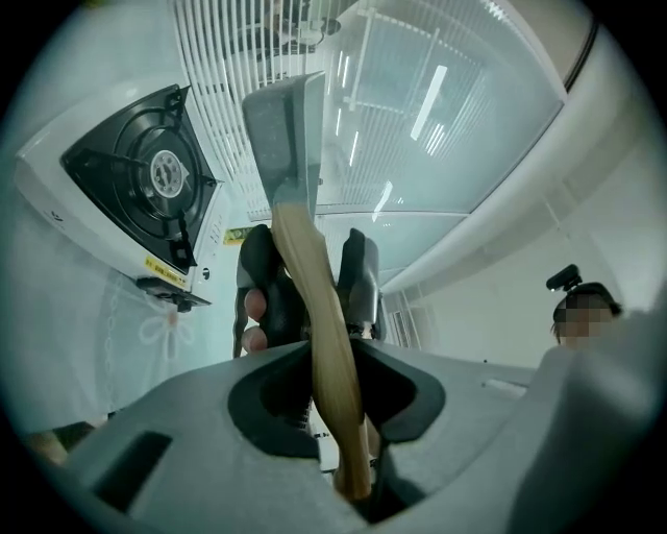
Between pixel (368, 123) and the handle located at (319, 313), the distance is 25 inches.
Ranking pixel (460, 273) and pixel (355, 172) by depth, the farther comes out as pixel (460, 273).
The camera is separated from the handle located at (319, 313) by 4 inches.
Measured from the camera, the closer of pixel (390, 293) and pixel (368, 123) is pixel (368, 123).
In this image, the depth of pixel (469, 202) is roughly 34 inches.
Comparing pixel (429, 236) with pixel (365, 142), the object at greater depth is pixel (429, 236).
